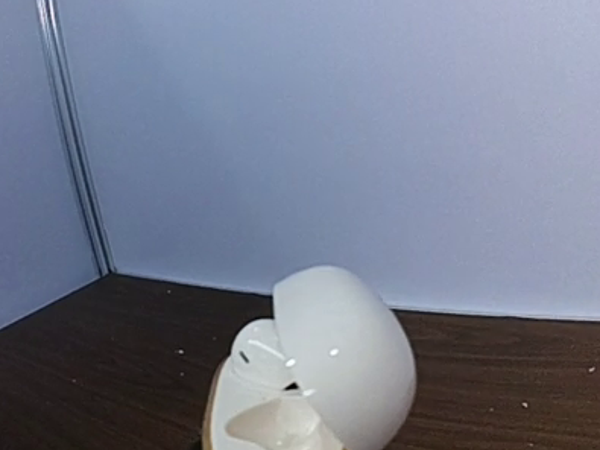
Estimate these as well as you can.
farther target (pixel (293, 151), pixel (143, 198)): pixel (143, 198)
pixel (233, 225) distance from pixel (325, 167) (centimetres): 20
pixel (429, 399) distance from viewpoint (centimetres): 47
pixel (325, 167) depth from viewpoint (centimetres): 68
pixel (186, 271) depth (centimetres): 89
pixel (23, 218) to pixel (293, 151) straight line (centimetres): 53
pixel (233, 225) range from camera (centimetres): 80
